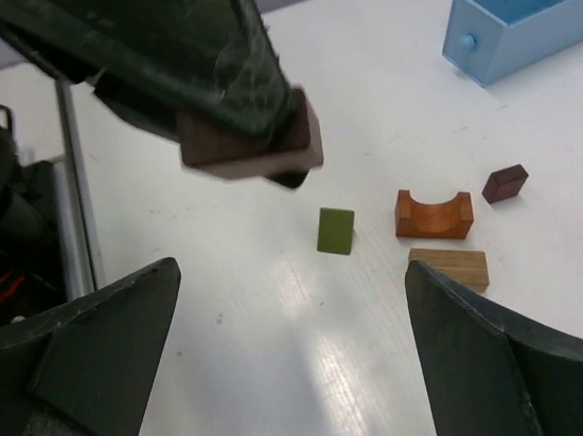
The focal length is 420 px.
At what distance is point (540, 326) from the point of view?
0.086 meters

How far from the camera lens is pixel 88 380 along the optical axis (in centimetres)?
9.3

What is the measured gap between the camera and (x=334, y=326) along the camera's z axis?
32.5 cm

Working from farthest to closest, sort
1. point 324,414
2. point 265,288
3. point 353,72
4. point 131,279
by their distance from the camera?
point 353,72 → point 265,288 → point 324,414 → point 131,279

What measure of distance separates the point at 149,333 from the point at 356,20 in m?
0.525

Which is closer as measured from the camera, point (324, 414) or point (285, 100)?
point (285, 100)

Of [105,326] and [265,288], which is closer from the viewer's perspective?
[105,326]

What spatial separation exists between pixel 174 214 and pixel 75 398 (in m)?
0.324

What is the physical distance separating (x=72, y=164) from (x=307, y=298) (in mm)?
297

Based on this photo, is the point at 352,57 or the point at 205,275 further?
the point at 352,57

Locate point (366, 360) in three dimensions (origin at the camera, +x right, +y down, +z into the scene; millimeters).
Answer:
(56, 106, 308)

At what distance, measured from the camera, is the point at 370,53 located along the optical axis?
50.2 cm

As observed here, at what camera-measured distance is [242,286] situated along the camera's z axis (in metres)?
0.352

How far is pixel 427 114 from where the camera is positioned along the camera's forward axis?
43.8 cm

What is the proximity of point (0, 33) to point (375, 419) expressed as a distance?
11.44 inches

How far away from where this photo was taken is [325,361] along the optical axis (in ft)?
1.020

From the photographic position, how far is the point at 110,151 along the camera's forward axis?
0.457 m

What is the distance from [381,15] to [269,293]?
0.408m

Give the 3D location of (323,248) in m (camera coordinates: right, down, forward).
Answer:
(0.028, 0.026, 0.361)

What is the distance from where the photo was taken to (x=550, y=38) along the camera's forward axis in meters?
0.438

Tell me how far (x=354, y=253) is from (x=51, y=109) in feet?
1.308

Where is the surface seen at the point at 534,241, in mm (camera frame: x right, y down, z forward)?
(208, 20, 346)

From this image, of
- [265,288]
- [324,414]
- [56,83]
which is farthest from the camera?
[56,83]
